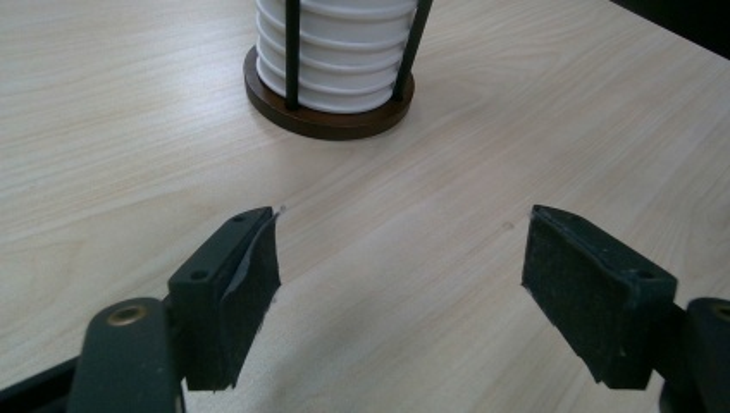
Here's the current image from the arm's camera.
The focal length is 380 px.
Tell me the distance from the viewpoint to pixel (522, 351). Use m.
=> 0.156 m
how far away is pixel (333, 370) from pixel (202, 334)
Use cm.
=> 8.4 cm
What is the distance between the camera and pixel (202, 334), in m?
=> 0.067 m
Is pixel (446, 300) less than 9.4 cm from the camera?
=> no
